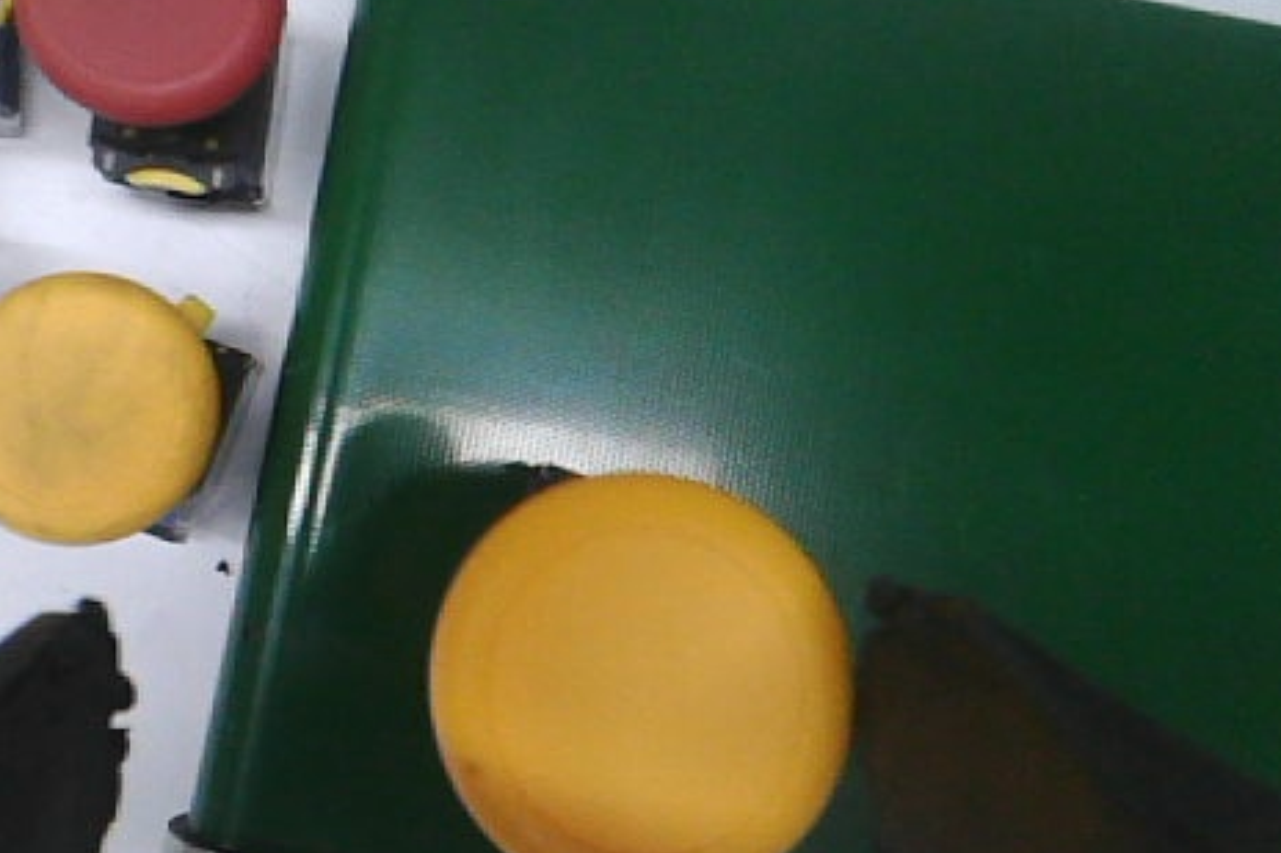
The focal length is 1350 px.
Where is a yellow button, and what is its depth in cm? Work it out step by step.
Location: (639, 669)
Endpoints: (432, 690), (851, 690)
Apparent span = 851 - 432 = 419 px
Actual span ≈ 3.8 cm
Distance = focal length * actual span / apparent span = 1350 * 3.8 / 419 = 12.2 cm
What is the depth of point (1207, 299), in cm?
20.9
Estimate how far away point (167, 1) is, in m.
0.192
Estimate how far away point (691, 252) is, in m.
0.203
